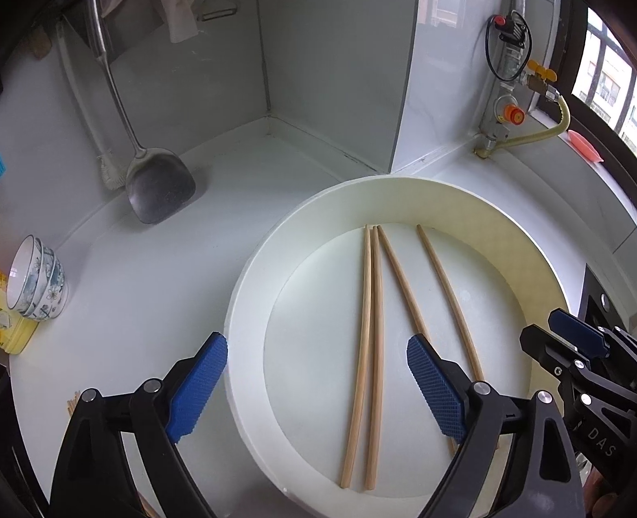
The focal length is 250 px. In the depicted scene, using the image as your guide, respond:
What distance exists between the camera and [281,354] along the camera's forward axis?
0.186 m

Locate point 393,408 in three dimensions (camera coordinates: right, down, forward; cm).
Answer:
(5.8, 11.4, 16.0)

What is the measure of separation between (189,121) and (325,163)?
22.6cm

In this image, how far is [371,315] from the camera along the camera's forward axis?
0.202m

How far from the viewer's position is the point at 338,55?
21.7 cm

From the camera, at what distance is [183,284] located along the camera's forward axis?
0.251 metres

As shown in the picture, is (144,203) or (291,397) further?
(144,203)

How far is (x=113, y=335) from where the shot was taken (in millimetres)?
212

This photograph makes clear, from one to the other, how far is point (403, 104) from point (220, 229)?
254 mm

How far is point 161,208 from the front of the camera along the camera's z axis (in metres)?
0.287

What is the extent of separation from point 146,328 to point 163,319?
0.025 metres

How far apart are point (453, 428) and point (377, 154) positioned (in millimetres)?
284

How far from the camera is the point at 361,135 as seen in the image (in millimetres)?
277

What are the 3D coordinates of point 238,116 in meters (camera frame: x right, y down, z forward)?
(-0.136, -0.244, 0.362)

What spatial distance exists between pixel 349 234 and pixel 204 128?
0.299 metres

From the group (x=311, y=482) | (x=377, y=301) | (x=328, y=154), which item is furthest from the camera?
(x=328, y=154)

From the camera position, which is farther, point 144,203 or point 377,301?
point 144,203

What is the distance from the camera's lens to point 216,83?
0.292 meters

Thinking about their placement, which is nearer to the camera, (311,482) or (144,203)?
(311,482)

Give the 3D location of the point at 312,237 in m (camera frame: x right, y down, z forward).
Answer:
(-0.005, -0.020, 0.223)

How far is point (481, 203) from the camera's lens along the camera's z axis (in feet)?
0.678

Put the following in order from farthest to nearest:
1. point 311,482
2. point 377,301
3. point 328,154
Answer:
point 328,154, point 377,301, point 311,482

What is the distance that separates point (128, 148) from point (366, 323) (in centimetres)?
38.6
